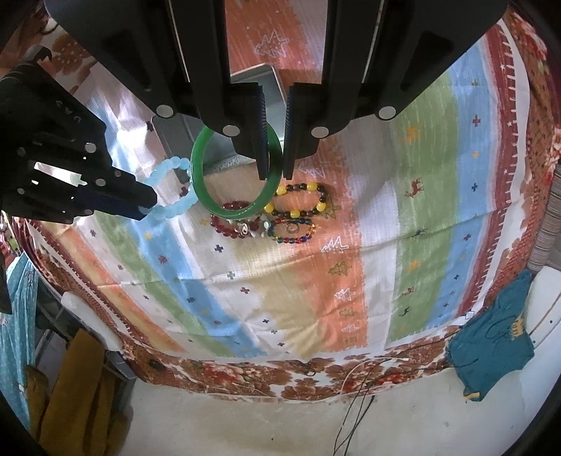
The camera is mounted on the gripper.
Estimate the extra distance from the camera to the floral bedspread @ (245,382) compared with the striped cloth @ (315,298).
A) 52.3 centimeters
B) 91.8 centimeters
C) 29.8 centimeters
C) 29.8 centimeters
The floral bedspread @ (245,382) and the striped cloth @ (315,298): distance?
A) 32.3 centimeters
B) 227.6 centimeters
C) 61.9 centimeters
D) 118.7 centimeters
C) 61.9 centimeters
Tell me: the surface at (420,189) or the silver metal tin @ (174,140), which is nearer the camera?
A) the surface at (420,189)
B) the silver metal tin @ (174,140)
B) the silver metal tin @ (174,140)
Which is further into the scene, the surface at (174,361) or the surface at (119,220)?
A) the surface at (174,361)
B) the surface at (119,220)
A) the surface at (174,361)
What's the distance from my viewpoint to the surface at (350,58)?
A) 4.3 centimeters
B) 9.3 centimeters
A) 4.3 centimeters
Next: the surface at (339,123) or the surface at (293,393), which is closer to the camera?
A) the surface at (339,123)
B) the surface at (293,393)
A) the surface at (339,123)
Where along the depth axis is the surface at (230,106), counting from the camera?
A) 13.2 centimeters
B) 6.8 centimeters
B) 6.8 centimeters
